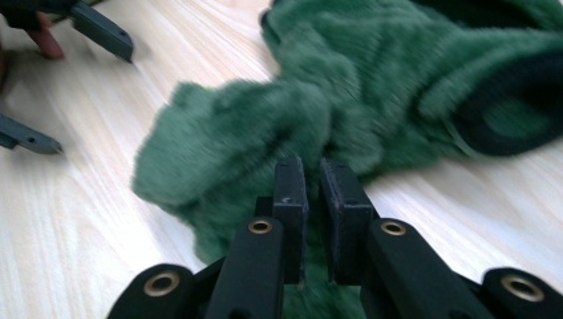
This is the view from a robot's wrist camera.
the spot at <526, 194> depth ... 14 cm
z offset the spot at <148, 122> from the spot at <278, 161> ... 9 cm
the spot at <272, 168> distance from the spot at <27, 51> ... 27 cm
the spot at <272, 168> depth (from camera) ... 11 cm
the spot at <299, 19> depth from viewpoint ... 16 cm
